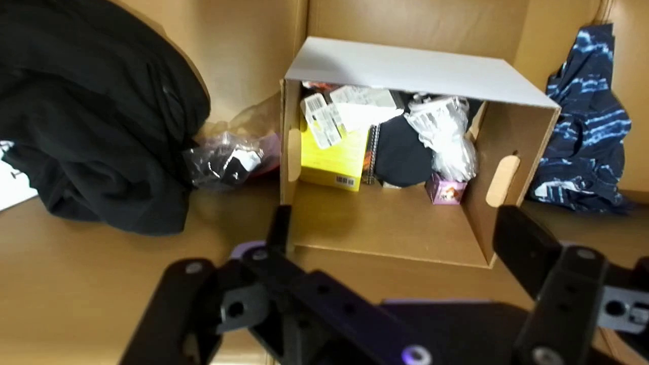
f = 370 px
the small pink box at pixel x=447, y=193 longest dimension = 3 inches
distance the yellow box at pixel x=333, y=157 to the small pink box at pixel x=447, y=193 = 10 inches
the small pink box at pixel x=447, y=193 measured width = 2 inches
